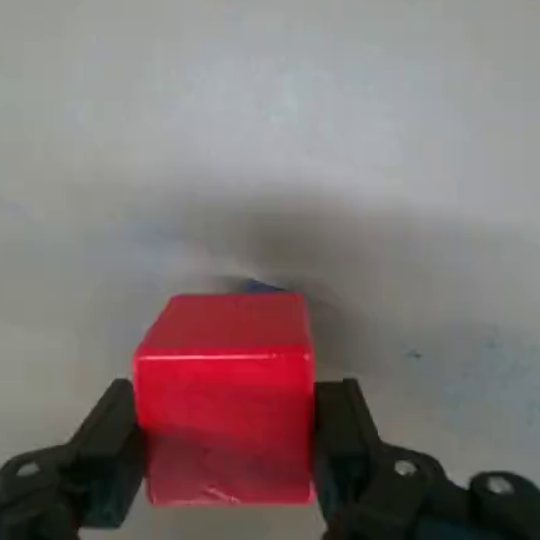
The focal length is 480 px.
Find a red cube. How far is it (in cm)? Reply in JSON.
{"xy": [222, 364], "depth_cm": 11.6}
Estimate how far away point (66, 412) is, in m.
0.270
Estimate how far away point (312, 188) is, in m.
0.245
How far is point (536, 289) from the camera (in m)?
0.245
